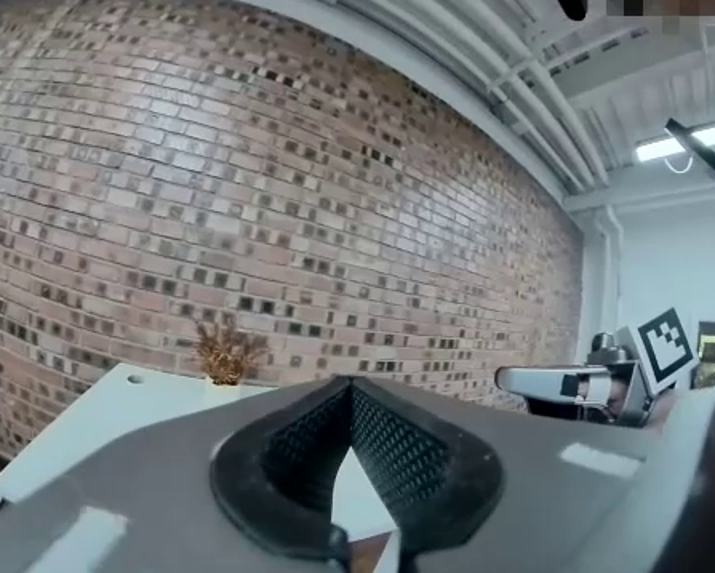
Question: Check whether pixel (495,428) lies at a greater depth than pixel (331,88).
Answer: No.

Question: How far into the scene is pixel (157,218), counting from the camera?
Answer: About 621mm.

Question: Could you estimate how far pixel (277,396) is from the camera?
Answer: About 93mm.

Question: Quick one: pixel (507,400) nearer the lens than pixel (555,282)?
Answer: Yes.

